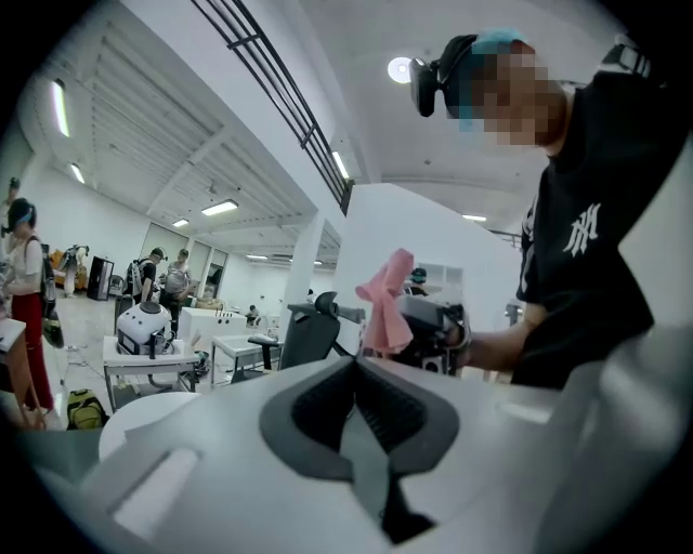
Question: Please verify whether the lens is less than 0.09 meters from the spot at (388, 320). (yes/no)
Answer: no

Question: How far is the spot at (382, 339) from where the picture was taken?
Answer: 14.1 centimeters

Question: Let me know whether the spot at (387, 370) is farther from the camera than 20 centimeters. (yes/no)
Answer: no

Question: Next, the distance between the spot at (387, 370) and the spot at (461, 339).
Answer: 15.7 centimeters

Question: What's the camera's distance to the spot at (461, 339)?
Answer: 18.1 centimeters

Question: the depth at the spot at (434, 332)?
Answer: 16.6 centimeters

